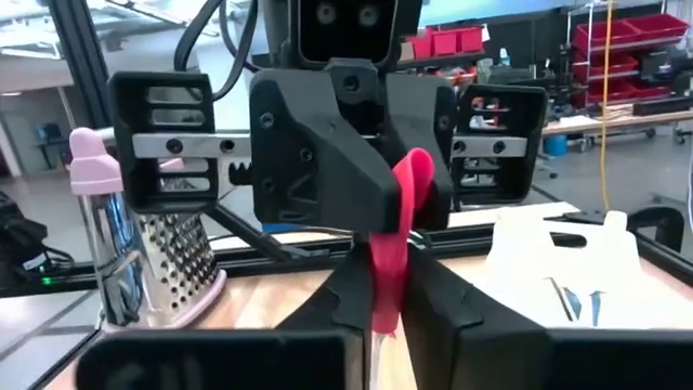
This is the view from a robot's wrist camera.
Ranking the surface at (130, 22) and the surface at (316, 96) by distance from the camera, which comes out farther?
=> The surface at (130, 22)
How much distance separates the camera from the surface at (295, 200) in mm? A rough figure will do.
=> 136 millimetres
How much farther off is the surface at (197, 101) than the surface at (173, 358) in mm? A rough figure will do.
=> 112 millimetres
